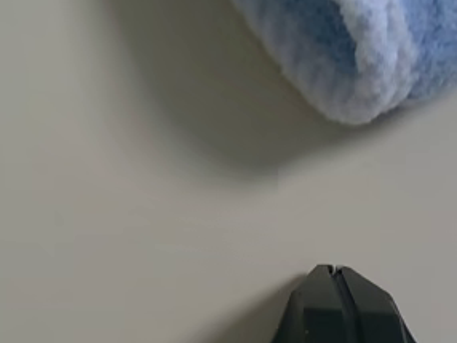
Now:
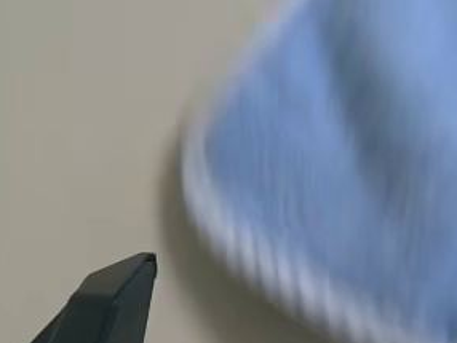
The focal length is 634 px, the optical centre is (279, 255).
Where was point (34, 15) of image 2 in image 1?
out of view
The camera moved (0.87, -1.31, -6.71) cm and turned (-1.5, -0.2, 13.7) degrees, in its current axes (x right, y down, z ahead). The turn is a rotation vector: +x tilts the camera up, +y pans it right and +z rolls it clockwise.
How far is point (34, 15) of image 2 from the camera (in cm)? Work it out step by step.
Match in image 1: out of view, so can't triangulate
Estimated depth: about 20.1 cm
